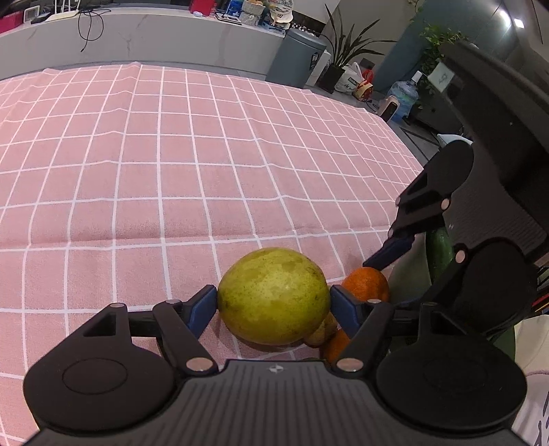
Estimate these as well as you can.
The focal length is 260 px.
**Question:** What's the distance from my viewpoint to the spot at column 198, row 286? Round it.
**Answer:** 18 cm, roughly.

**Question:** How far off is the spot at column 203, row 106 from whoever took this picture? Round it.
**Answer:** I'd say 31 cm.

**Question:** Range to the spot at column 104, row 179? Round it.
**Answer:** 19 cm.

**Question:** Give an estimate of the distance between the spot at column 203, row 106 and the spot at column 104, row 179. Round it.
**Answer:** That's roughly 18 cm.

